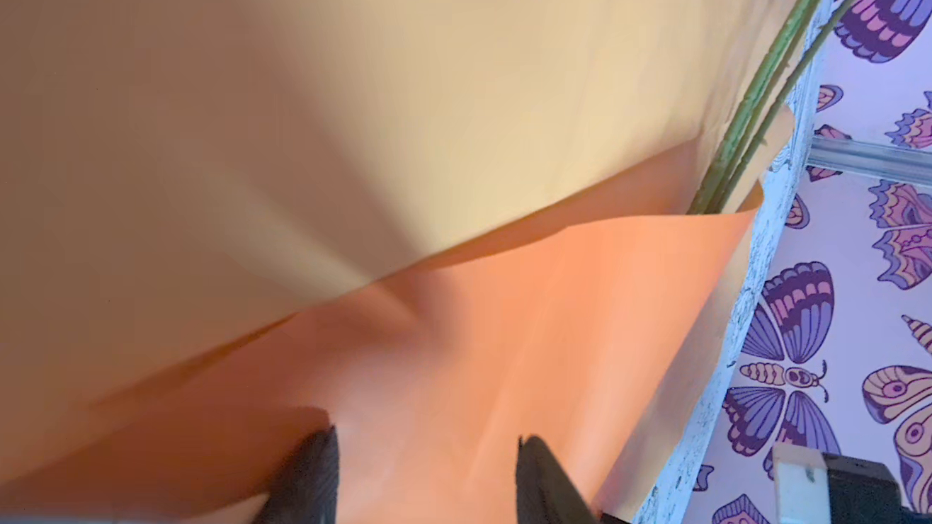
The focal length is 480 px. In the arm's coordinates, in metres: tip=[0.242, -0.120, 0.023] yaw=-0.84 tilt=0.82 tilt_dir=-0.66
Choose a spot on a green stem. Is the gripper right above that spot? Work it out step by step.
Green stem: at (751, 105)
Going straight down, the gripper lands at: (371, 425)
Offset right in the image ~ 0.223 m
Offset up in the image ~ 0.041 m
Image right, in the arm's axes = (cos(yaw), sin(yaw)) = (cos(-0.84), sin(-0.84)) = (0.667, -0.745)
Image up, in the arm's axes = (-sin(yaw), cos(yaw)) = (0.745, 0.667)
Move = offset right * image right + offset up * image up = 0.223 * (0.667, -0.745) + 0.041 * (0.745, 0.667) = (0.179, -0.139) m
Target = tip + move = (0.242, -0.120) + (0.179, -0.139) = (0.421, -0.259) m
Length of the move = sqrt(0.179**2 + (-0.139)**2) = 0.227 m
Lined up (within 0.02 m)? 0.227 >= 0.02, so no
